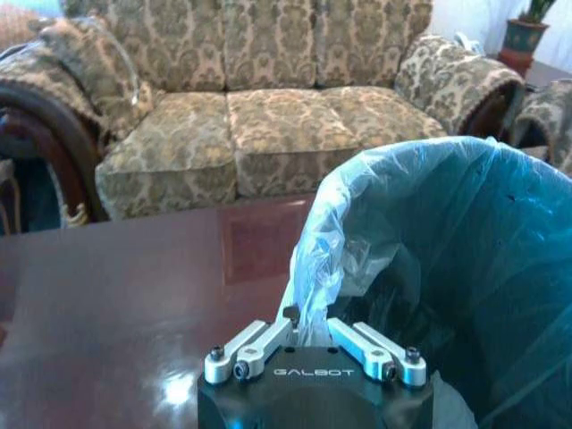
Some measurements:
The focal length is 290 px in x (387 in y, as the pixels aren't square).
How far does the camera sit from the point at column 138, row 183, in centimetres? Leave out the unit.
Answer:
111.1
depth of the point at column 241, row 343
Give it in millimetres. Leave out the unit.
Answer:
155
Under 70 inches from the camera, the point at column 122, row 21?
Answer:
Yes
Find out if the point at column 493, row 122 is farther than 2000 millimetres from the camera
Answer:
No
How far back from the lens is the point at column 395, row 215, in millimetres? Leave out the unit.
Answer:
259
